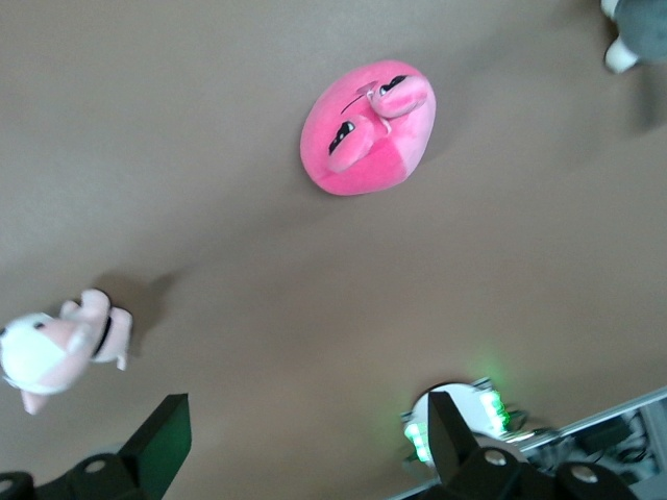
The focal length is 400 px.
Operator: Give the pixel coordinates of a round hot-pink blob. Return JSON.
Robot: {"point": [368, 129]}
Operator: closer one? the spot at pixel (194, 58) / the spot at pixel (232, 343)
Return JSON.
Robot: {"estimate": "spot at pixel (194, 58)"}
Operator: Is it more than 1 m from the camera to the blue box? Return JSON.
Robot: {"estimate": null}
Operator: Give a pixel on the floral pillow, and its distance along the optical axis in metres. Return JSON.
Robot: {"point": null, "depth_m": null}
